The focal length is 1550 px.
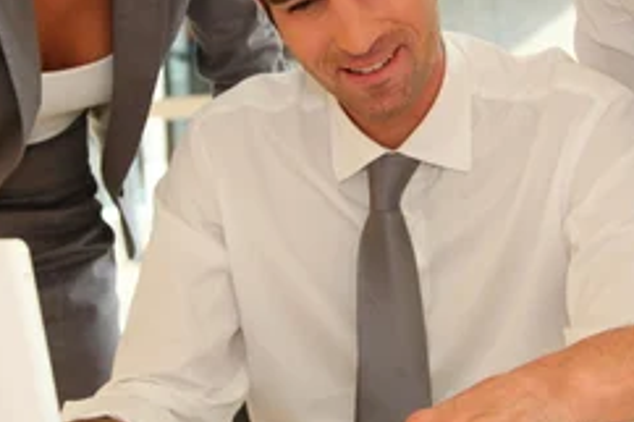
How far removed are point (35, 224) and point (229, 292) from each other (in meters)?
0.58

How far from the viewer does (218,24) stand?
7.18 ft

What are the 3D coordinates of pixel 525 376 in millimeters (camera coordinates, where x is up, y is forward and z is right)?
(-117, 1110, 149)

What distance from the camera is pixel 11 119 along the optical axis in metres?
2.07

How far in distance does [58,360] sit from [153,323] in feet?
2.12

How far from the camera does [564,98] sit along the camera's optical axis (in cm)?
168

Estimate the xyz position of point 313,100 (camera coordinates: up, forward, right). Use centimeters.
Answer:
(13, 177, 0)

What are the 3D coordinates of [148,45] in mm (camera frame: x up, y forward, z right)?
(218, 2044, -223)

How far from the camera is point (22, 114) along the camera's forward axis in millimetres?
2021

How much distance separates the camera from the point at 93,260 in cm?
231

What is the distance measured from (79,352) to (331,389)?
0.69m

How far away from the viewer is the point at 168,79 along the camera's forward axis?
4483mm

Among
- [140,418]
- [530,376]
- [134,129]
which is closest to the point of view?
[530,376]

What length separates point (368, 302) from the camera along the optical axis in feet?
5.17

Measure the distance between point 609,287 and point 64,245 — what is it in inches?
39.0

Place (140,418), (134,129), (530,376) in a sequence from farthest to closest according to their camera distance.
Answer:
(134,129) > (140,418) > (530,376)

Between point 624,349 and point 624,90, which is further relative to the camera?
point 624,90

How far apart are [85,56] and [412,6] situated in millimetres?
618

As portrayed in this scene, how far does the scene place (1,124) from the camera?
2.08 m

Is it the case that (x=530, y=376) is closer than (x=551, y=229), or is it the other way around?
(x=530, y=376)

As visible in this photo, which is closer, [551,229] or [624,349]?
[624,349]

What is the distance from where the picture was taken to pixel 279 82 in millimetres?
1812

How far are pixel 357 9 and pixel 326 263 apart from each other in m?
0.28
